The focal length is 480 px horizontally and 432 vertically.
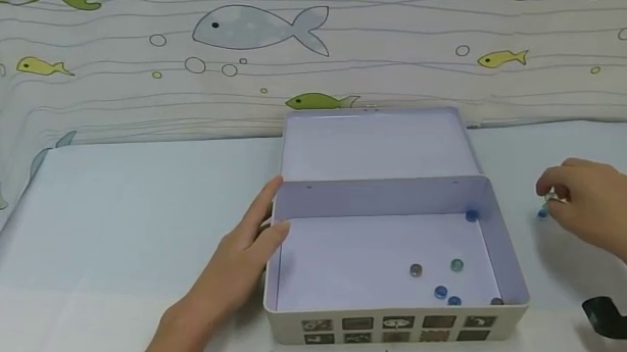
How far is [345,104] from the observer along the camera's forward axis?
68.4 centimetres

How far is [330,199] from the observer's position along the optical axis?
57.4 cm

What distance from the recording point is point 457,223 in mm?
579

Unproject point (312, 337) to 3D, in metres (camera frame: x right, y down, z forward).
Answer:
(-0.001, 0.176, 0.468)

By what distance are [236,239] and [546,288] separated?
1.116ft

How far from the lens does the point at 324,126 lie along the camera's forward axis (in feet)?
2.107

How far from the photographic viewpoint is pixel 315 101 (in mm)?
678

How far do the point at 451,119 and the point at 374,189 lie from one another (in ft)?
0.566

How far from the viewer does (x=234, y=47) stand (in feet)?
1.987

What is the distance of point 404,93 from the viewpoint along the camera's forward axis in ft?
2.163

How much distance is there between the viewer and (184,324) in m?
0.430

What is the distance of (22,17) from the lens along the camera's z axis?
55.8 cm

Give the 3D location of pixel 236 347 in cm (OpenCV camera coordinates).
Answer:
(-7.6, 19.1, 48.0)

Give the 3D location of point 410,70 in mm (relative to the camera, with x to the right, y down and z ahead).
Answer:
(129, -157, 635)

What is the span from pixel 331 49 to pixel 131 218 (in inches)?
13.64

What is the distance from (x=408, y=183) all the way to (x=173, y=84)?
344mm
